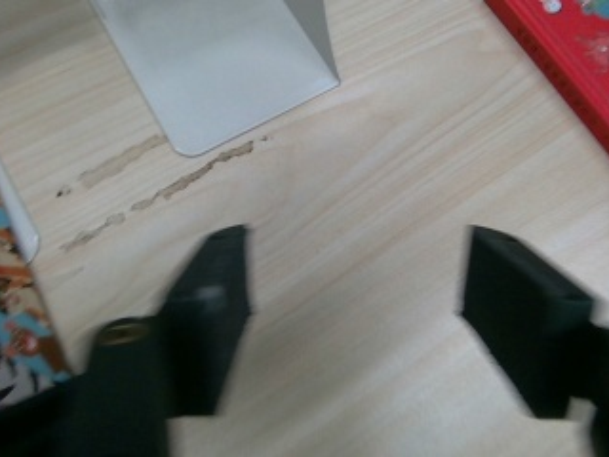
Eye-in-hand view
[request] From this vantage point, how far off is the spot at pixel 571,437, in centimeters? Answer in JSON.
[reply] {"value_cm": 16.3}
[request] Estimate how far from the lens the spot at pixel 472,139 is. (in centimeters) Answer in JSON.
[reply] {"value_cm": 19.8}
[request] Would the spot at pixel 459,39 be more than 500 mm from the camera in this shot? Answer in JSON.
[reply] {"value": false}
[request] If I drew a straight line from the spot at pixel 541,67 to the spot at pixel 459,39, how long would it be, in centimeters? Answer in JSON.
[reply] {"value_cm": 4.5}
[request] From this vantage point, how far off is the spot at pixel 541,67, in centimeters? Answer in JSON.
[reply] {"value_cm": 20.8}
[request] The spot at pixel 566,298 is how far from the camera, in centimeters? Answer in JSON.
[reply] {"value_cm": 6.9}
